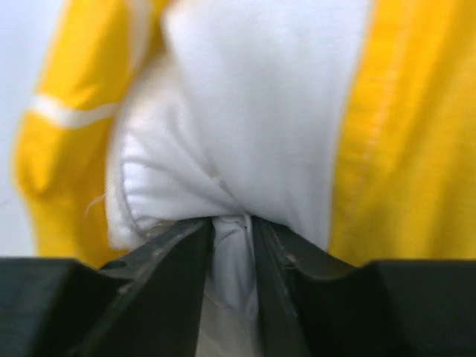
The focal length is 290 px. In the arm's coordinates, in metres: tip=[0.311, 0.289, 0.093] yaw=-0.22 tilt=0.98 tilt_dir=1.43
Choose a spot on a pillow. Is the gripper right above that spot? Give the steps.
Pillow: pixel (245, 111)
Going straight down, the gripper lands at: (231, 212)
Offset right in the picture ≈ 0.013 m
Offset up in the picture ≈ 0.035 m
Picture right, in the arm's axes = (cos(yaw), sin(yaw)) = (cos(-0.22), sin(-0.22)) = (0.976, -0.218)
Picture up, in the arm's axes = (-sin(yaw), cos(yaw)) = (0.218, 0.976)
Move = offset right × picture right + offset up × picture up = 0.013 × (0.976, -0.218) + 0.035 × (0.218, 0.976) = (0.020, 0.031) m
New position = tip + move = (0.311, 0.289) + (0.020, 0.031) = (0.331, 0.320) m
Length of the move = √(0.020² + 0.031²) = 0.037 m
Lined up (within 0.02 m)? 0.037 ≥ 0.02, so no
